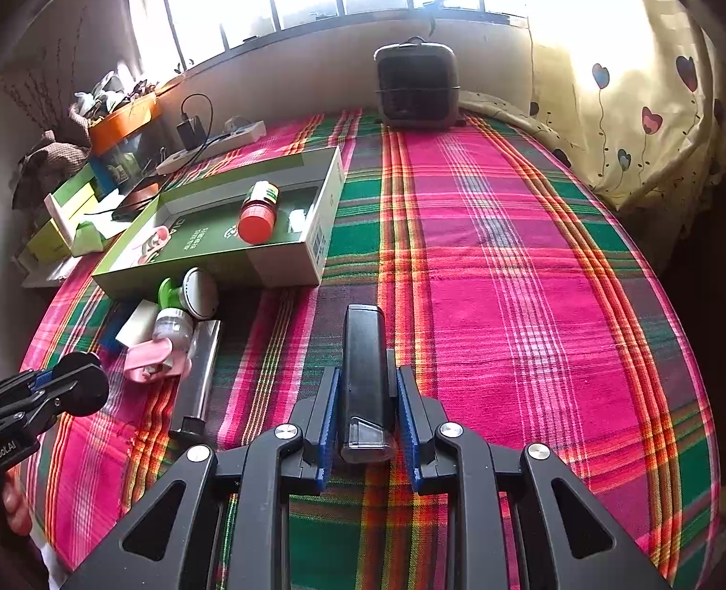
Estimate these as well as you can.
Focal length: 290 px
The camera is separated from point [429, 471] by 6 cm.
The camera is separated from point [572, 247] by 17 cm.
The camera is separated from point [345, 242] by 21 cm.
The camera is separated from point [324, 176] by 27 cm.
The camera is separated from point [208, 370] by 14 cm.
The camera is separated from point [325, 434] by 8 cm.
Straight-line distance, point [552, 421] to point [325, 434]: 10 cm.
